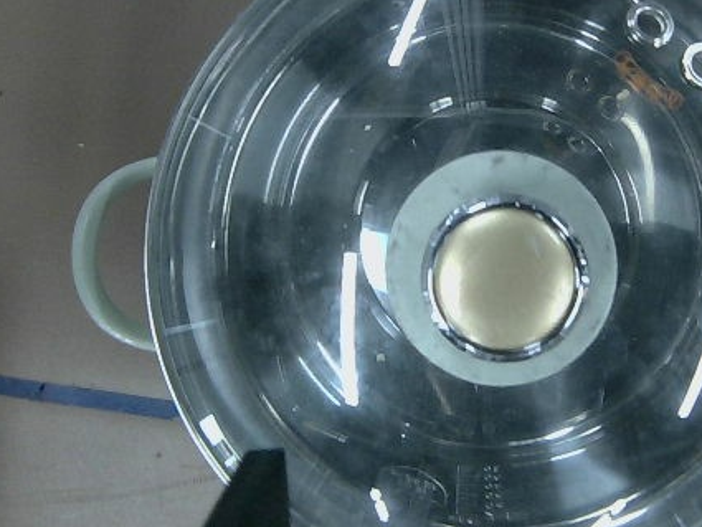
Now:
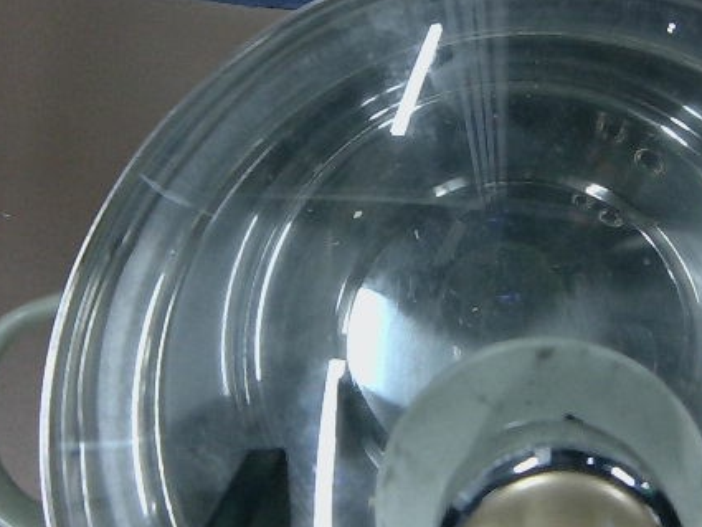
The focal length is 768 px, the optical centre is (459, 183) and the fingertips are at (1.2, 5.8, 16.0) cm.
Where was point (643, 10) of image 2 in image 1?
out of view
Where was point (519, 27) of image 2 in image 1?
out of view
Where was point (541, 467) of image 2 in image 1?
[493, 206]
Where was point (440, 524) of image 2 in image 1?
[427, 259]
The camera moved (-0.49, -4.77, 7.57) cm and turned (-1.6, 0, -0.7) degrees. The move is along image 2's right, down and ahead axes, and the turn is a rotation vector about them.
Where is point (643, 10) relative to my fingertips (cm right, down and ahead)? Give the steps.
In image 1: out of view, so can't triangulate
Estimated depth: about 18.7 cm
Right of the camera = (x - centre x) * depth / focal length = (643 - 459) * 18.7 / 768 = 4.5 cm
Down from the camera = (y - centre y) * depth / focal length = (10 - 183) * 18.7 / 768 = -4.2 cm
Offset = (right, down, depth) - fingertips = (4.5, -4.2, 18.7) - (1.2, 5.8, 16.0) = (3.3, -10.0, 2.7) cm
Between the fingers? no
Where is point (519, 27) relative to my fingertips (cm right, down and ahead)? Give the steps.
In image 1: out of view, so can't triangulate
Estimated depth: about 19.4 cm
Right of the camera = (x - centre x) * depth / focal length = (519 - 459) * 19.4 / 768 = 1.5 cm
Down from the camera = (y - centre y) * depth / focal length = (27 - 183) * 19.4 / 768 = -3.9 cm
Offset = (right, down, depth) - fingertips = (1.5, -3.9, 19.4) - (1.2, 5.8, 16.0) = (0.3, -9.7, 3.4) cm
Between the fingers? no
